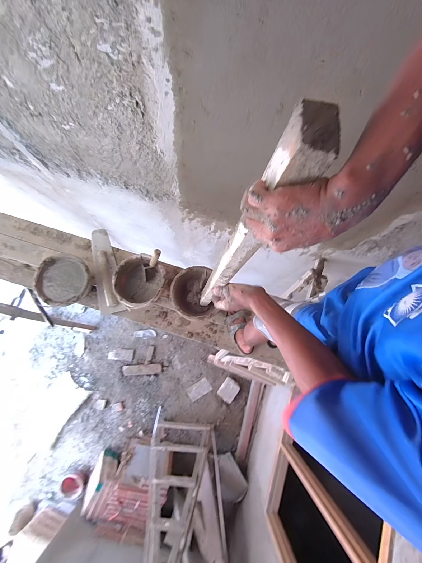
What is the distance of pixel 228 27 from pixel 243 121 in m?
0.223

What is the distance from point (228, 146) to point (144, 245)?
1.568 metres

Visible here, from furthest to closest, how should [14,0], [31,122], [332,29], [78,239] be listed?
1. [78,239]
2. [31,122]
3. [14,0]
4. [332,29]

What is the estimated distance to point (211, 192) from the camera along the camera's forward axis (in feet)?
3.532

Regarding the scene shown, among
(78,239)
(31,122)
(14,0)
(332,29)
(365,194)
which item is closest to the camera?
(365,194)

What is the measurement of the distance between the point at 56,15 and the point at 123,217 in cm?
116.7

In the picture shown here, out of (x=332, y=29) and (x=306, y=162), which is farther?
(x=332, y=29)

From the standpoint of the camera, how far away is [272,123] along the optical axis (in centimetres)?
67.1

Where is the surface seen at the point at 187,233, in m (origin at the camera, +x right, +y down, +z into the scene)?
(-0.159, -0.331, 1.643)

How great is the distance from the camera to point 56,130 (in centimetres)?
99.6

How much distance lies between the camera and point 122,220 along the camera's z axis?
1785mm

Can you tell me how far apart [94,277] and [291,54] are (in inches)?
47.17

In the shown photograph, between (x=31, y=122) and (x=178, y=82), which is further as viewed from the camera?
(x=31, y=122)

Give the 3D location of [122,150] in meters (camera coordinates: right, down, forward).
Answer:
(-0.372, -0.549, 1.001)

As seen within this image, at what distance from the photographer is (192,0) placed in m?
0.456

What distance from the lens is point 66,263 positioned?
1136 millimetres

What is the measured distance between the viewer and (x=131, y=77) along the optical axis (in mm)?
671

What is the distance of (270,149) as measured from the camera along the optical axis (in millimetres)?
762

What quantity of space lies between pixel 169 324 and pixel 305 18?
1149mm

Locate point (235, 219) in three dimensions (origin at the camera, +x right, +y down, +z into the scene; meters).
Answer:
(0.131, -0.326, 1.259)

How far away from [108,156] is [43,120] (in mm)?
254

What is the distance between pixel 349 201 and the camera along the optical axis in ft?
0.738

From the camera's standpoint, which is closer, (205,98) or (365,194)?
(365,194)
